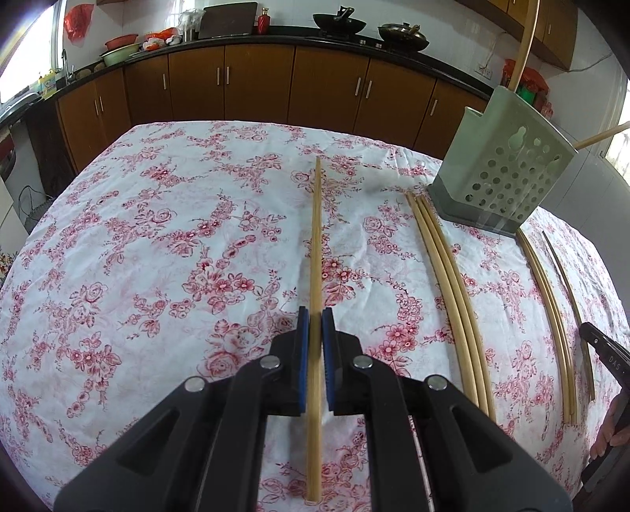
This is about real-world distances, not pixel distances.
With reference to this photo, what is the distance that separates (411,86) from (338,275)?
1286 mm

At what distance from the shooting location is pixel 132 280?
0.393 ft

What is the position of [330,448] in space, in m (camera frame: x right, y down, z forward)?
(0.008, 0.088, 0.085)

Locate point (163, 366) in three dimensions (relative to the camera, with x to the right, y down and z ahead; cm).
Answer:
(-7.5, 5.5, 9.6)

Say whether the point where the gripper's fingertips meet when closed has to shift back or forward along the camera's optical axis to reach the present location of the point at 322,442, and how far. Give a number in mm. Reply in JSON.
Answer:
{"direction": "back", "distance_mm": 44}

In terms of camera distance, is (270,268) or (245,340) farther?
(270,268)

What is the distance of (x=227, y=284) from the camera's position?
0.132 meters

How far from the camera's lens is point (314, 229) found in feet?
0.549

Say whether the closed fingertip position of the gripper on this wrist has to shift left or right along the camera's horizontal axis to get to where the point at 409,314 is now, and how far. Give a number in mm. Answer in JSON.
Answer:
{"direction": "right", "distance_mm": 59}

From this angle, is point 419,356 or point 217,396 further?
point 419,356

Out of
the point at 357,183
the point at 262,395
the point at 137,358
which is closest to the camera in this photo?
the point at 262,395

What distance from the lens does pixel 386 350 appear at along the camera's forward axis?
0.397 feet

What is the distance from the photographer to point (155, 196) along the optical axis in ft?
0.554

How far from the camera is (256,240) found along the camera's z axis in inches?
6.11

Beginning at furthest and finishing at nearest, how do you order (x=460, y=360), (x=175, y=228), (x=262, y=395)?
(x=175, y=228), (x=460, y=360), (x=262, y=395)

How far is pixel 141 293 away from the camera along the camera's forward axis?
117 millimetres

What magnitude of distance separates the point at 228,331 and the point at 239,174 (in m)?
0.142

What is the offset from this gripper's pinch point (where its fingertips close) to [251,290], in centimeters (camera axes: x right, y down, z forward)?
(-3.5, -1.6, 0.1)

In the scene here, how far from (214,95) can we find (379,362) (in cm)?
145.9

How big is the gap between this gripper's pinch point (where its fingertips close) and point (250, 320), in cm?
3.5

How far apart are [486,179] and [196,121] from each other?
0.357m

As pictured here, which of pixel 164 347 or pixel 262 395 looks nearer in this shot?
pixel 262 395

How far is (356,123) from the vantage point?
45.61 inches

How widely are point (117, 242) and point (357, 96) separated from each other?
1.270 meters

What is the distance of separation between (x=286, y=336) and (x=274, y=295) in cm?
4.1

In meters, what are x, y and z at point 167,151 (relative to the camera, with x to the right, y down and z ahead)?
(-0.163, -0.118, 0.216)

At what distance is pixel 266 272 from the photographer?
141 mm
